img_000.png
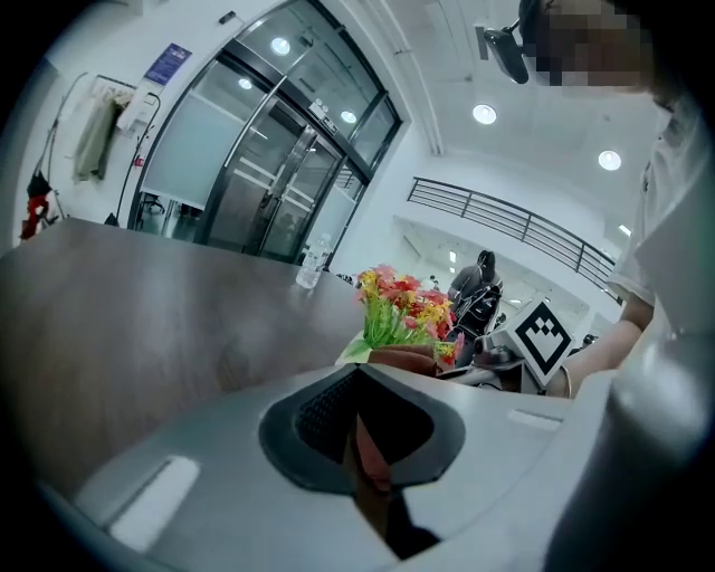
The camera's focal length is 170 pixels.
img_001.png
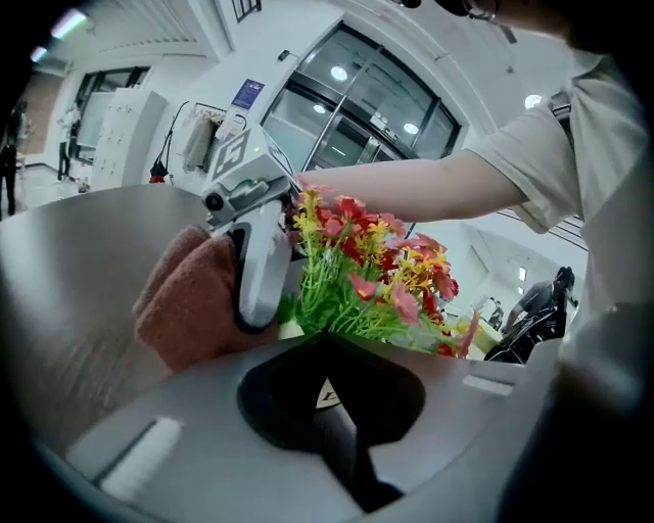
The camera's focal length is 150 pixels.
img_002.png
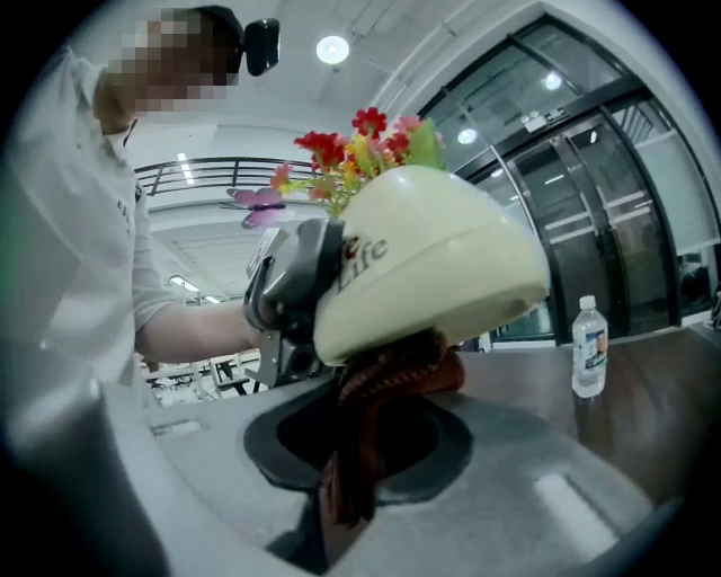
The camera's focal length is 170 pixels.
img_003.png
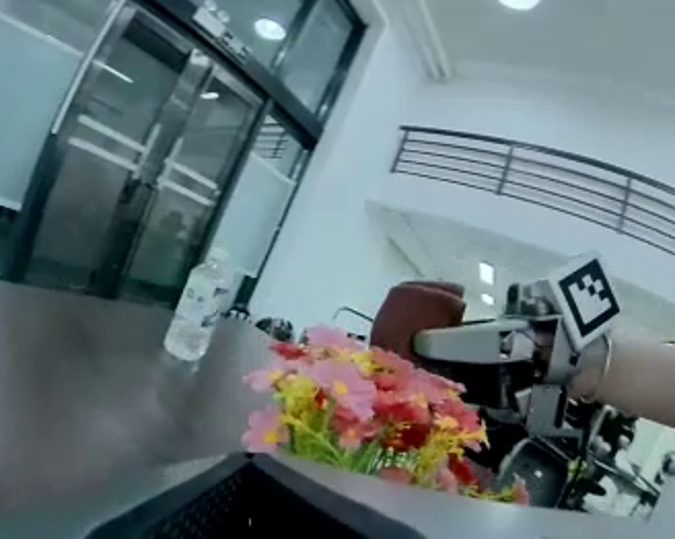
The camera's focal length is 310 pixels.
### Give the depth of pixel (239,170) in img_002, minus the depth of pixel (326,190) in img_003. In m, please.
-1.87 m

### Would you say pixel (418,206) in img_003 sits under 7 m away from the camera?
yes

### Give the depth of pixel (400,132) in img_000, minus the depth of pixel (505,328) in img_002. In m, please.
1.06 m

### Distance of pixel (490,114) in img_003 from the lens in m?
around 4.41 m

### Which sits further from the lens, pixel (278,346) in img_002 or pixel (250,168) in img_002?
pixel (250,168) in img_002

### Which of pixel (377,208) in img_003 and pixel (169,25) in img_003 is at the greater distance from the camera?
pixel (377,208) in img_003

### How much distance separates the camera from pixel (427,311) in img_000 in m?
around 0.23 m

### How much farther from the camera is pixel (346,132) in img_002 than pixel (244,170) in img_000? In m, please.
1.18 m

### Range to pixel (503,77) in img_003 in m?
around 4.47 m

